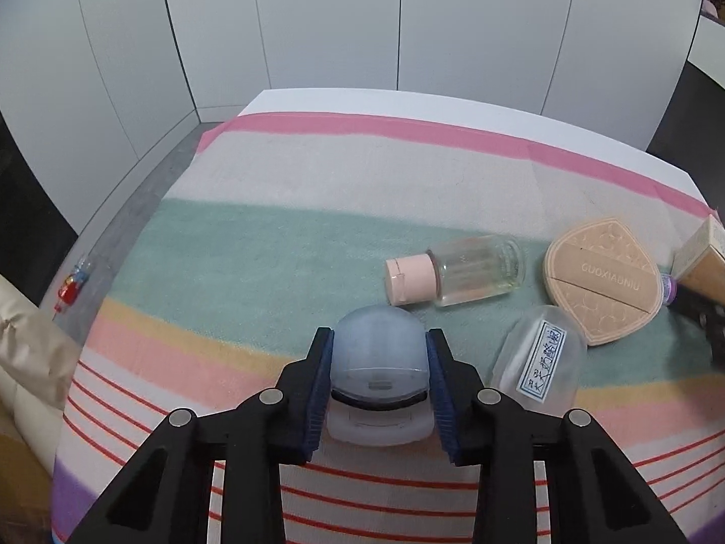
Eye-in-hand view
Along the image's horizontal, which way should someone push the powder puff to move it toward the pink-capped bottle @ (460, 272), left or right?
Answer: left
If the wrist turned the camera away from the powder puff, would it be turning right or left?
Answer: left
